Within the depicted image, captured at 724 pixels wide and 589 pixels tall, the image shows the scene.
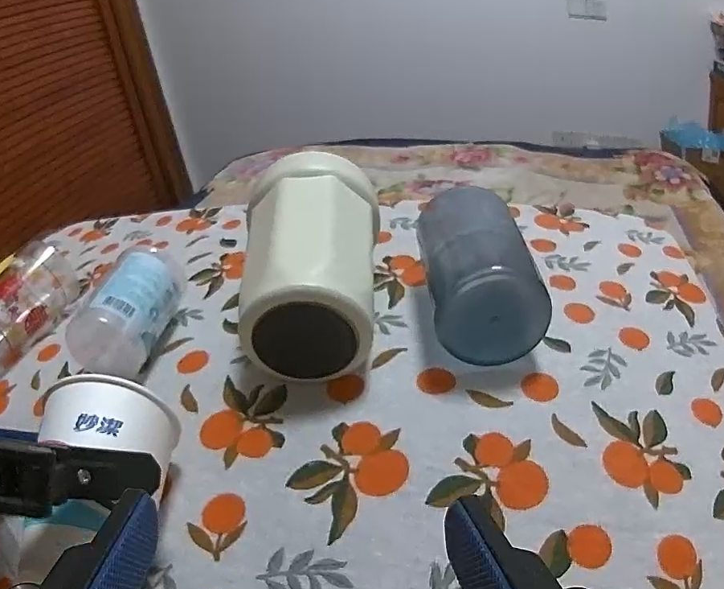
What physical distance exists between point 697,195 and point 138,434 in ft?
4.116

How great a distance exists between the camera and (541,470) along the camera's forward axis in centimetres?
20.4

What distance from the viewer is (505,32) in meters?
1.810

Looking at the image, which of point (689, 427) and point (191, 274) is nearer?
point (689, 427)

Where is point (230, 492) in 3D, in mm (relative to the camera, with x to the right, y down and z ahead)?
(-60, 91, 210)

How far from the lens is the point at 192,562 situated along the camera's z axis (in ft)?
0.587

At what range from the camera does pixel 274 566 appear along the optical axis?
0.176 metres

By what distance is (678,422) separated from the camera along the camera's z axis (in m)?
0.214

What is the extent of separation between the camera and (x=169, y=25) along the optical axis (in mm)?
2001

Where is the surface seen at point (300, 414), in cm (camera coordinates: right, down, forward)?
(-3.1, 6.2, 24.8)

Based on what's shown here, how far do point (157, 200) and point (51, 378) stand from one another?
1171 millimetres

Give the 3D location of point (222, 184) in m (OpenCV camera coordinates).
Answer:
(-0.380, -0.314, 1.320)

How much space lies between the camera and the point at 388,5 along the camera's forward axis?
72.21 inches

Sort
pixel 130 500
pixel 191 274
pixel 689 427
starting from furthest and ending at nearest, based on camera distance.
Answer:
pixel 191 274 → pixel 689 427 → pixel 130 500

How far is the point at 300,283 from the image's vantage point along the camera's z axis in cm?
22.7

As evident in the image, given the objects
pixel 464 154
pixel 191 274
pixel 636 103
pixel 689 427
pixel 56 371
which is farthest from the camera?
pixel 636 103

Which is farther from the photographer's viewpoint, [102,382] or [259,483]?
[259,483]

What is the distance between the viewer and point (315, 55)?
201.9cm

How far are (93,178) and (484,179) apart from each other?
96.3 cm

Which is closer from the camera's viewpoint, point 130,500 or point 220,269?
point 130,500

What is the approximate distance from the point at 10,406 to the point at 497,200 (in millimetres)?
353

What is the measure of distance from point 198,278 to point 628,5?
2144mm

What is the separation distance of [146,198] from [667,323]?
4.372 feet
